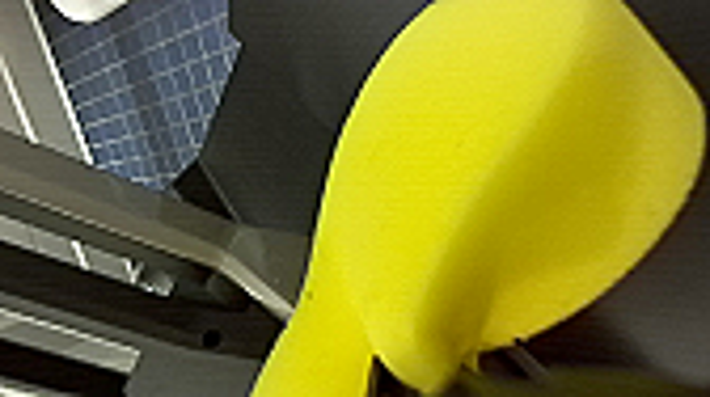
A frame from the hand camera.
The spot at pixel (166, 31) and the spot at pixel (73, 116): how much farther off is the second one?
0.248 m
Depth to the spot at pixel (369, 19), please.
0.236 m
The spot at pixel (285, 213) or the spot at pixel (644, 352): which one is farther away from the camera?
the spot at pixel (285, 213)
In three-dimensional space, how far apart are the spot at pixel (166, 31) and the spot at pixel (285, 213)?
0.582 m
Where along the depth axis is the spot at pixel (120, 52), counting from the camera?
0.810 m
How far is the spot at pixel (678, 344) from me, looking through this camera?
0.174 m
What is the distance between the spot at pixel (120, 52) and the spot at pixel (369, 19), measured point to point?
0.797 m
The spot at pixel (73, 116) to the spot at pixel (678, 344), how far?
1.222 m
